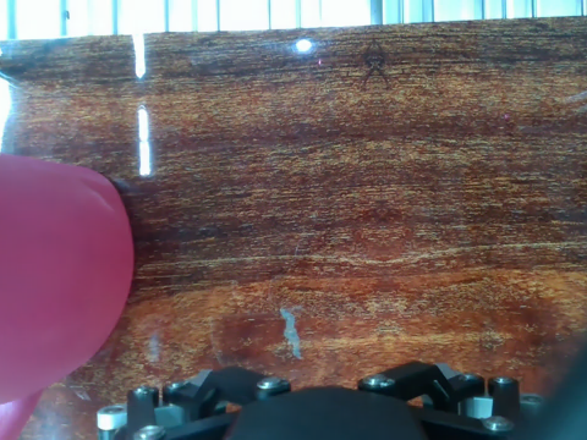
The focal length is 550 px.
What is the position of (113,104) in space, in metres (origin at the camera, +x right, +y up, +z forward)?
(-0.137, 0.088, 0.433)

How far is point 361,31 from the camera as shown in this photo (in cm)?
42.2

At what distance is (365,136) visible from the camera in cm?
42.3

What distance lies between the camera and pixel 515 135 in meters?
0.416

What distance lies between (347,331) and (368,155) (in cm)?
13.7

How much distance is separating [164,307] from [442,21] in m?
0.307

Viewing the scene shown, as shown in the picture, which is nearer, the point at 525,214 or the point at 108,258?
the point at 108,258

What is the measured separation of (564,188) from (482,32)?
0.136 meters

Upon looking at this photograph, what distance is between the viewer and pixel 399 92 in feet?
1.381

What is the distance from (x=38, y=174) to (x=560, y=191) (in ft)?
1.188

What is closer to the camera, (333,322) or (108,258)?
(108,258)

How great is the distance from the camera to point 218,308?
43.0 centimetres

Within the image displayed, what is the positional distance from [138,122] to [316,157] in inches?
5.42

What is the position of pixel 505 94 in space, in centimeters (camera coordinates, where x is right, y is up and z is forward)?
(16.4, 9.7, 41.6)

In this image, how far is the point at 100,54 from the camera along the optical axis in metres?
0.433

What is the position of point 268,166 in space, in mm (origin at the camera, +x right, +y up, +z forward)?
(-19, 41, 427)

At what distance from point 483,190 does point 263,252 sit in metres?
0.177

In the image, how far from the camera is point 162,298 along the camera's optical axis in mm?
432

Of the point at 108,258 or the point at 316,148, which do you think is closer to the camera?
the point at 108,258

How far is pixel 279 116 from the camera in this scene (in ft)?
1.401

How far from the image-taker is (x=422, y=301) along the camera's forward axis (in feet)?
1.380
